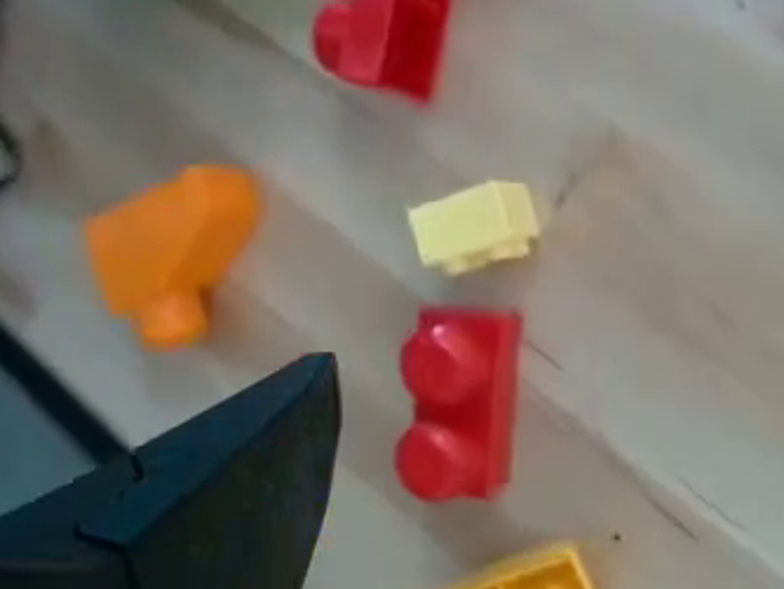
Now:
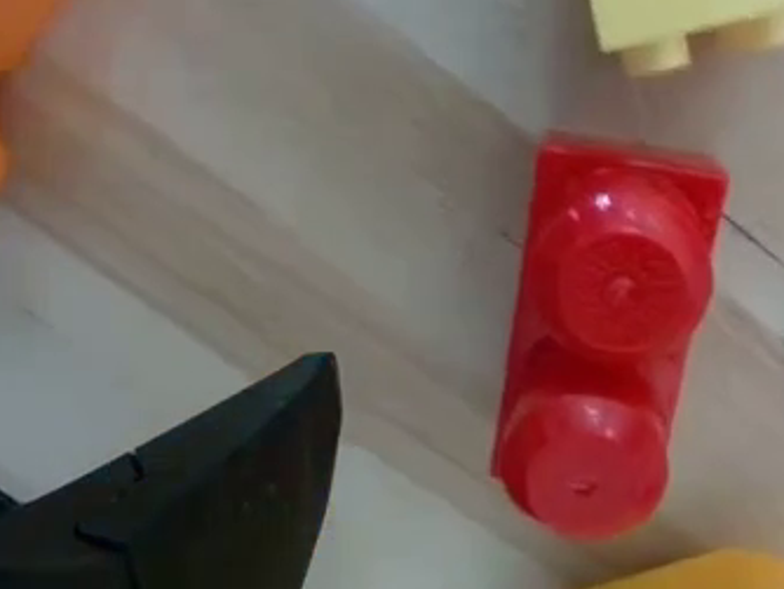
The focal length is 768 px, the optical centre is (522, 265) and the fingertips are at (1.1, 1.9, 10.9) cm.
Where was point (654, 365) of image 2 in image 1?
[464, 412]
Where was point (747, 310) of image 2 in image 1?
[547, 394]
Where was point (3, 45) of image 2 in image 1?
[211, 273]
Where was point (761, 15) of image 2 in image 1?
[489, 246]
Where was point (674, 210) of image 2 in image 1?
[464, 334]
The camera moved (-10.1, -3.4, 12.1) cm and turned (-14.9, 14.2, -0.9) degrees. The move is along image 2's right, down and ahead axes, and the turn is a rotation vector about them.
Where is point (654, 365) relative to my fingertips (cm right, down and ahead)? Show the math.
Same point in image 1: (464, 412)
Lens distortion: small
Without the rotation = (464, 412) rotated by (14.9, -14.2, 0.9) degrees = (265, 209)
Parallax in x = 265 - 654 = -389 px
Pixels from centre = 265 - 522 = -257 px
Depth = (focal length × move right - pixels from centre × move ahead) / parallax = (768 × (-10.1) - (-257) × 12.1) / (-389) = (-7756.8 - (-3109.7)) / (-389) = -4647.1 / (-389) = 11.9 cm
Right of the camera = (x - centre x) × depth / focal length = (654 - 522) × 11.9 / 768 = 2.0 cm
Down from the camera = (y - centre y) × depth / focal length = (365 - 265) × 11.9 / 768 = 1.5 cm
From the fingertips = (right, down, depth) - fingertips = (2.0, 1.5, 11.9) - (1.1, 1.9, 10.9) = (0.9, -0.4, 1.0) cm
Between the fingers? maybe
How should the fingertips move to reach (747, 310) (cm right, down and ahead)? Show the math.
Same point in image 1: (547, 394)
Lens distortion: small
Without the rotation = (547, 394) rotated by (14.9, -14.2, 0.9) degrees = (353, 191)
Parallax in x = 353 - 747 = -394 px
Pixels from centre = 353 - 522 = -169 px
Depth = (focal length × move right - pixels from centre × move ahead) / parallax = (768 × (-10.1) - (-169) × 12.1) / (-394) = (-7756.8 - (-2044.9)) / (-394) = -5711.9 / (-394) = 14.5 cm
Right of the camera = (x - centre x) × depth / focal length = (747 - 522) × 14.5 / 768 = 4.2 cm
Down from the camera = (y - centre y) × depth / focal length = (310 - 265) × 14.5 / 768 = 0.8 cm
From the fingertips = (right, down, depth) - fingertips = (4.2, 0.8, 14.5) - (1.1, 1.9, 10.9) = (3.1, -1.1, 3.6) cm
Between the fingers? no
